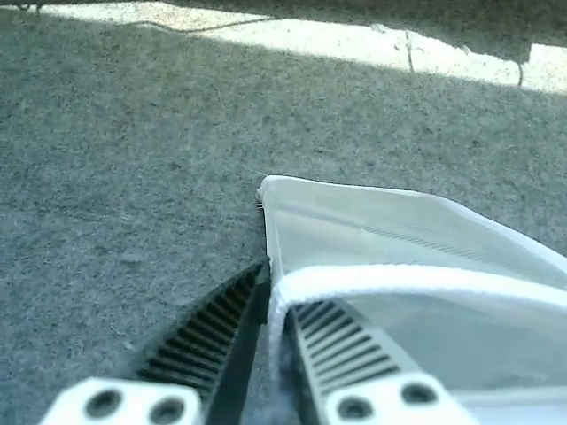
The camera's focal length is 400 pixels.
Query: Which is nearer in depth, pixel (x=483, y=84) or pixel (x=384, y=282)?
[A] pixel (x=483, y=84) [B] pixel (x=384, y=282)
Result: [B] pixel (x=384, y=282)
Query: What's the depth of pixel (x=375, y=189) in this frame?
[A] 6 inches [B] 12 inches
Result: [B] 12 inches
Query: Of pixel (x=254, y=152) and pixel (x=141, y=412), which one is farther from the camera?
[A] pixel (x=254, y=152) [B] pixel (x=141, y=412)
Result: [A] pixel (x=254, y=152)
